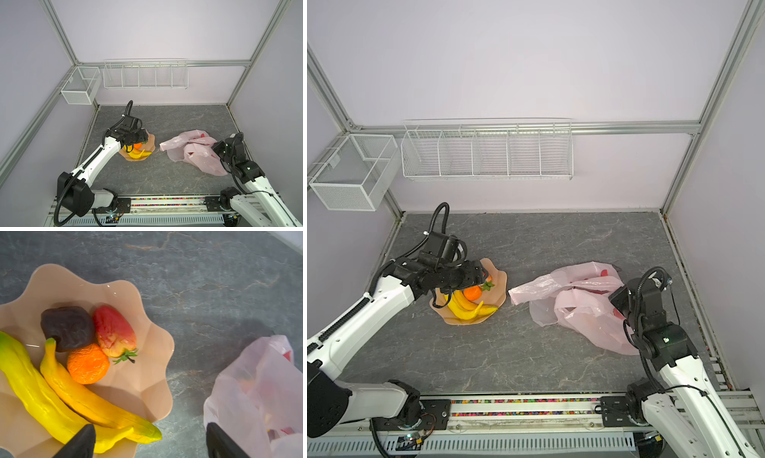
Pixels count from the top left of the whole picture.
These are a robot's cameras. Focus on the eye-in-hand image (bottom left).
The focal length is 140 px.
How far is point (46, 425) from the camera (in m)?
0.178
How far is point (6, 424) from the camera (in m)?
0.165
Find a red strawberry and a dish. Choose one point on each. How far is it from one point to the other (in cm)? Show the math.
Red strawberry: at (114, 331), depth ≈ 19.4 cm
Dish: at (140, 385), depth ≈ 25.0 cm
Gap in the image plane ≈ 8.8 cm
Depth gap = 25.0 − 19.4 = 5.6 cm
Straight-line distance = √(gap in the image plane² + depth gap²) = √(8.8² + 5.6²) = 10.4 cm
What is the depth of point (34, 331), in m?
0.185
